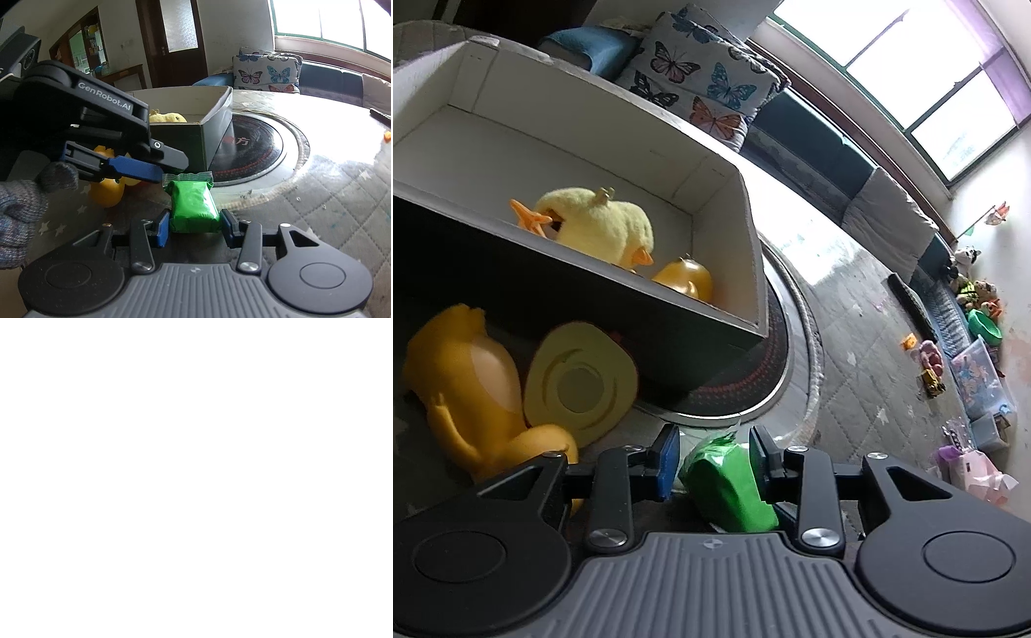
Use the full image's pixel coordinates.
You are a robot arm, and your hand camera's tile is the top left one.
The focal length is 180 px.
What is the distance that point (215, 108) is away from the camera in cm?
23.6

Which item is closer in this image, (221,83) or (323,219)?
(323,219)

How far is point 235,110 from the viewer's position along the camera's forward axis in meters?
0.406

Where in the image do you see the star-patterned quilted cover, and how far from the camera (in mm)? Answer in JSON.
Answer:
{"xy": [342, 208], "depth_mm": 153}

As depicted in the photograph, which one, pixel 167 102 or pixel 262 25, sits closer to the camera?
pixel 167 102

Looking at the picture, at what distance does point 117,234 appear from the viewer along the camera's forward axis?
8.3 centimetres

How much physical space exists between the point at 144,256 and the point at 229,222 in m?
0.059

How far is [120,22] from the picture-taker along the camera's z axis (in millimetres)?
1805

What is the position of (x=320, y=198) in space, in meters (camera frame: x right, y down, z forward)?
(0.143, 0.034, 0.172)

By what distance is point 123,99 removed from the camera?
0.320 feet

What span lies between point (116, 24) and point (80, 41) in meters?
1.520

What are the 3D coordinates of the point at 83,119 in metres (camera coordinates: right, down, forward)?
(-0.066, -0.029, 0.089)

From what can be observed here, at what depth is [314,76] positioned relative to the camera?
1.291 m

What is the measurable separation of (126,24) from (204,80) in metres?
1.737

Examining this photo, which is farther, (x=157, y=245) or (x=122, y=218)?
(x=122, y=218)

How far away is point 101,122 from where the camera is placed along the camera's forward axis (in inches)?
3.76

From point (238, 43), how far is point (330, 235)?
202.3 cm

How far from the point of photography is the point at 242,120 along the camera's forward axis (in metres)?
0.362
